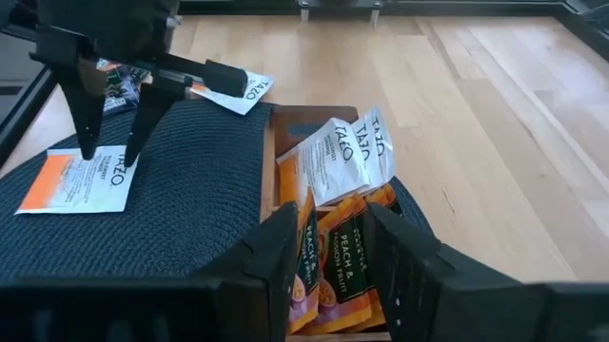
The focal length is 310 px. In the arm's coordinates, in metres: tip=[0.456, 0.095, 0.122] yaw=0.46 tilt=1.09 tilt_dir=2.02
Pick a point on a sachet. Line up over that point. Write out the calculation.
Sachet: at (82, 180)
Where the gripper would land: (322, 301)
Offset right in the image: about -0.202 m
Offset up in the image: about 0.111 m
Image right, in the arm's axes = (cos(yaw), sin(yaw)) = (cos(0.46), sin(0.46)) = (0.896, 0.444)
Image up, in the arm's axes = (-sin(yaw), cos(yaw)) = (-0.444, 0.896)
Move = offset right * image right + offset up * image up = -0.202 * (0.896, 0.444) + 0.111 * (-0.444, 0.896) = (-0.230, 0.010) m
Goal = tip + move = (0.456, 0.095) + (-0.230, 0.010) = (0.226, 0.105) m
Distance to move = sqrt((-0.230)^2 + 0.010^2) = 0.230 m
Lined up before moving (within 0.02 m)? 0.230 >= 0.02, so no
